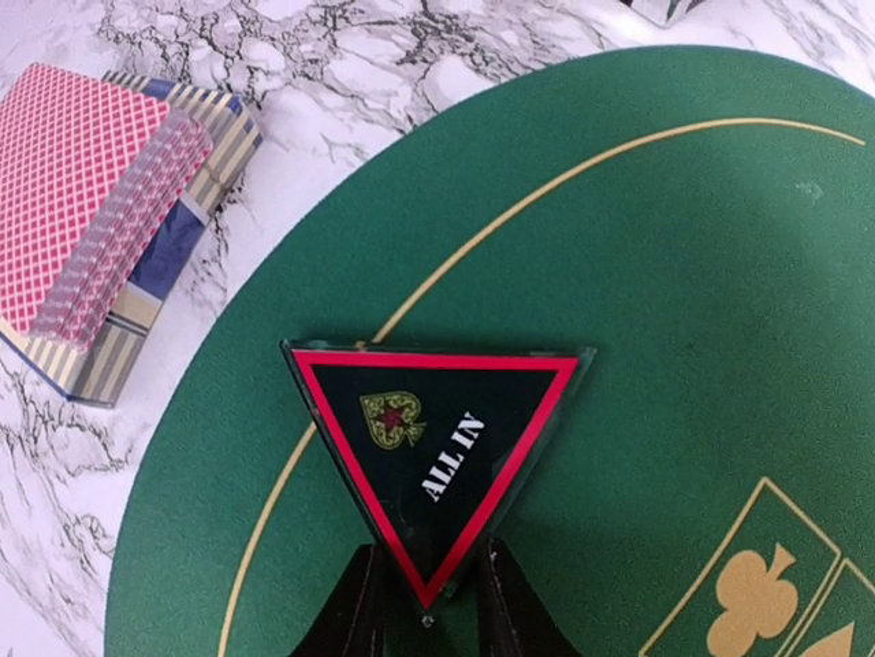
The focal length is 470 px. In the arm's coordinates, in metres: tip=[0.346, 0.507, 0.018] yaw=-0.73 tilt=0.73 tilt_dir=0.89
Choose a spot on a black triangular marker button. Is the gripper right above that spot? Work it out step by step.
Black triangular marker button: pixel (432, 437)
Going straight down, the gripper lands at: (431, 563)
Error right in the image: about 0.001 m
Error up in the image: about 0.028 m
Image right, in the arm's axes = (cos(yaw), sin(yaw)) = (cos(-0.73), sin(-0.73)) = (0.745, -0.667)
Image up, in the arm's axes = (-sin(yaw), cos(yaw)) = (0.667, 0.745)
Move = error right * image right + error up * image up = 0.001 * (0.745, -0.667) + 0.028 * (0.667, 0.745) = (0.019, 0.020) m
Goal = tip + move = (0.346, 0.507) + (0.019, 0.020) = (0.365, 0.527) m
Distance to move = sqrt(0.019^2 + 0.020^2) = 0.028 m
Lined up (within 0.02 m)? 0.028 >= 0.02, so no
